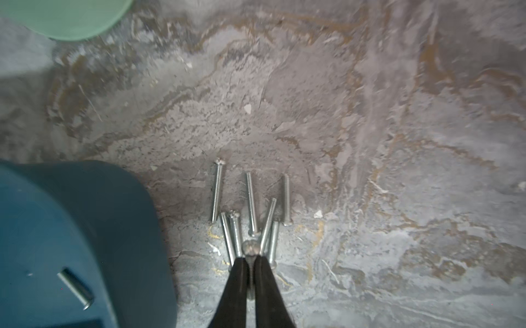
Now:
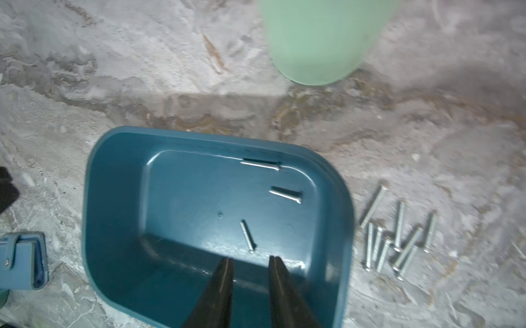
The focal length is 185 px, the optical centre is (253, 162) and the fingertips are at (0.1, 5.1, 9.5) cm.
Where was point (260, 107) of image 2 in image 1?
[22, 93]
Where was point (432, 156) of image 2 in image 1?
[265, 102]
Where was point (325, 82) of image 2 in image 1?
[101, 28]
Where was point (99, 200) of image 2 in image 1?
out of view
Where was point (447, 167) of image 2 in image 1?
[285, 111]
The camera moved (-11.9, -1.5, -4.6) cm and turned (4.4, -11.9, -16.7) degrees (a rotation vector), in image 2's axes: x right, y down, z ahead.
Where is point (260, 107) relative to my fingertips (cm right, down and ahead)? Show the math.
Same point in image 1: (22, 93)
Lens distortion: small
Without the rotation = (22, 93) rotated by (-4.4, 11.9, 16.7) degrees = (126, 74)
Shift in x = 126 − 260 = -134 px
Pixels from centre = 126 − 253 = -127 px
Depth = (focal length × move right − pixels from centre × move ahead) ÷ shift = (185 × (-11.9) − (-127) × (-4.6)) ÷ (-134) = (-2201.5 − 584.2) ÷ (-134) = -2785.7 ÷ (-134) = 20.8 cm
Right of the camera ≈ 0.9 cm
Down from the camera ≈ -5.8 cm
Offset = (right, down, depth) − fingertips = (0.9, -5.8, 20.8) − (0.1, 5.1, 9.5) = (0.8, -10.9, 11.3) cm
Is that point where the fingertips would close? no
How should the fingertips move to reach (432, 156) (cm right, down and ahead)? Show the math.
Same point in image 1: (265, 102)
Lens distortion: small
Without the rotation = (265, 102) rotated by (-4.4, 11.9, 16.7) degrees = (319, 127)
Shift in x = 319 − 432 = -113 px
Pixels from centre = 319 − 253 = 66 px
Depth = (focal length × move right − pixels from centre × move ahead) ÷ shift = (185 × (-11.9) − 66 × (-4.6)) ÷ (-113) = (-2201.5 − (-303.6)) ÷ (-113) = -1897.9 ÷ (-113) = 16.8 cm
Right of the camera ≈ 16.4 cm
Down from the camera ≈ -0.5 cm
Offset = (right, down, depth) − fingertips = (16.4, -0.5, 16.8) − (0.1, 5.1, 9.5) = (16.3, -5.6, 7.3) cm
Is that point where the fingertips would close? no
